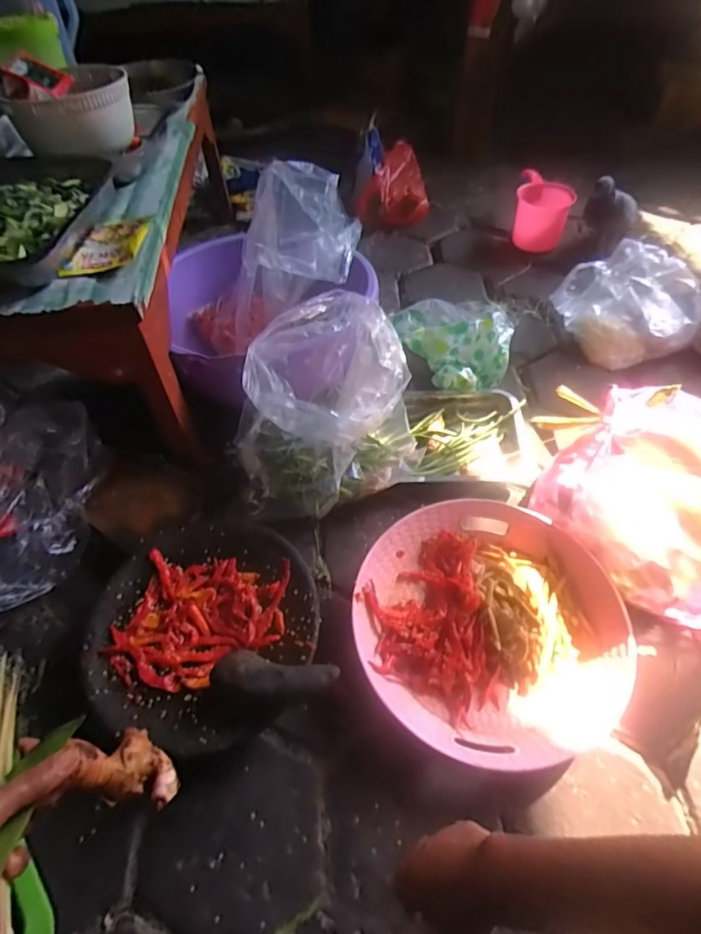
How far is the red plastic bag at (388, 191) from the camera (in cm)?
133.3
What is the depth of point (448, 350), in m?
0.94
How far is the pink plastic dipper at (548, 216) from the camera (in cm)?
123.0
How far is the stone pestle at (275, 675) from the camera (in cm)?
59.6
